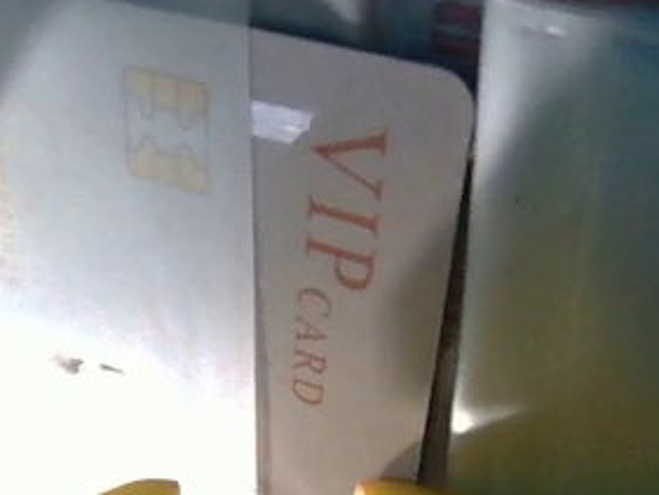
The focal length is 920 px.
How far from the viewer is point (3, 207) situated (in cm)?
10.1

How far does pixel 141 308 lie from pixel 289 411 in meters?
0.019

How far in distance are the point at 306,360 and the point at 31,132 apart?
37mm

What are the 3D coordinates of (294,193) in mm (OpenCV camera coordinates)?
(-3, -5, 81)

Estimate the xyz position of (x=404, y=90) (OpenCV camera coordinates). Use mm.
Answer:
(6, -12, 71)

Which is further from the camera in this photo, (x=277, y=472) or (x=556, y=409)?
(x=277, y=472)

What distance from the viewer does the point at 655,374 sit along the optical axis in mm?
69

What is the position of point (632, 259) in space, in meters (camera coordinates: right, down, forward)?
(0.021, 0.001, 0.066)

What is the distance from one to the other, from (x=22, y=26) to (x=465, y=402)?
0.055 metres

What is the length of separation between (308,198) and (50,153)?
1.21 inches

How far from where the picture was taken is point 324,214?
8.0 cm

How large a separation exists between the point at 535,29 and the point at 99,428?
75 millimetres

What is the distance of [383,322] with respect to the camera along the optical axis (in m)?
0.083

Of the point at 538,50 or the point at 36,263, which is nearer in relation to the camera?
the point at 538,50

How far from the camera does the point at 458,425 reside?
8.2 cm

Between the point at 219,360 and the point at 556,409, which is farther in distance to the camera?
the point at 219,360

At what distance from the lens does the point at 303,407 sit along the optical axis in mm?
93

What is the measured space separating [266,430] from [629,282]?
45mm

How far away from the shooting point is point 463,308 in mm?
78

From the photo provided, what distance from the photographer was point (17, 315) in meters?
0.109

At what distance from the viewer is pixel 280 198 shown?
0.082 metres
